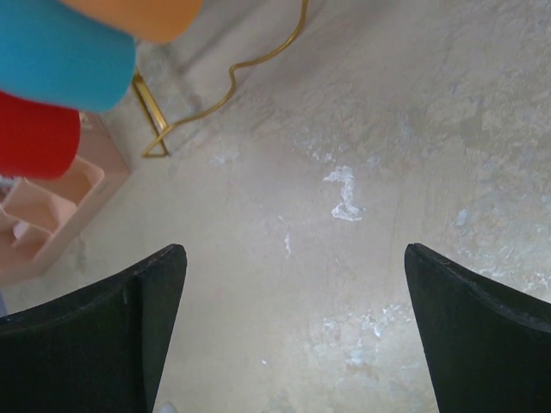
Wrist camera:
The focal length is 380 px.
Input: What is the depth value of the spot at (269,372)? Give it in centimeters.
Output: About 46.9 centimeters.
Input: What is the depth value of the spot at (318,194)? Give it in centimeters.
Output: About 40.6 centimeters.
Input: What is the depth value of the spot at (438,81)? Give it in centimeters.
Output: About 33.4 centimeters.
Input: What is the depth value of the spot at (276,354)? Give it in centimeters.
Output: About 46.0 centimeters.
Input: What is the depth value of the spot at (430,180)? Give it in centimeters.
Output: About 34.7 centimeters.
Input: What is the depth value of the spot at (145,76)? Give it in centimeters.
Output: About 51.0 centimeters.
Input: How far is the spot at (345,55) from where the picture was taken? Give it in centimeters.
Output: About 37.4 centimeters.
